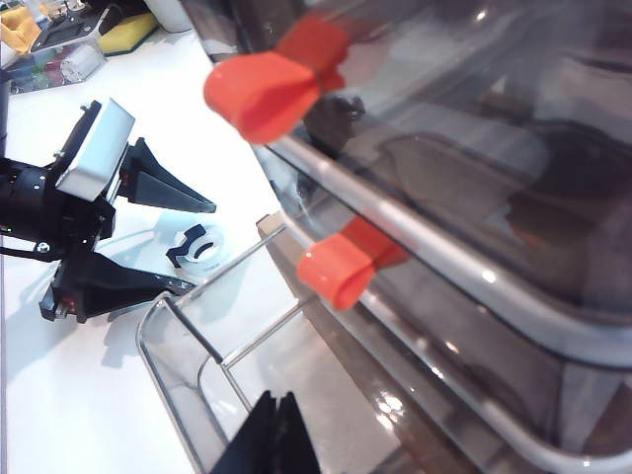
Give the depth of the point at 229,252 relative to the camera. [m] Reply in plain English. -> The point at 229,252 lies at roughly 0.386 metres from the camera.
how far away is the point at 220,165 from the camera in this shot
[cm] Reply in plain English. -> The z-distance from the camera to the point at 220,165 is 48.7 centimetres.
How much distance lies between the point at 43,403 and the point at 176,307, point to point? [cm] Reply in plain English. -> Straight-line distance, the point at 43,403 to the point at 176,307: 25.4 centimetres.
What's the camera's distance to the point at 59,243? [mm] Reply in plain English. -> The point at 59,243 sits 328 millimetres from the camera.
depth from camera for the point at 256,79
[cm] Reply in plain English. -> Looking through the camera, the point at 256,79 is about 7.3 centimetres away.
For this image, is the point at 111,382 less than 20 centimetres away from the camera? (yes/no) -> no
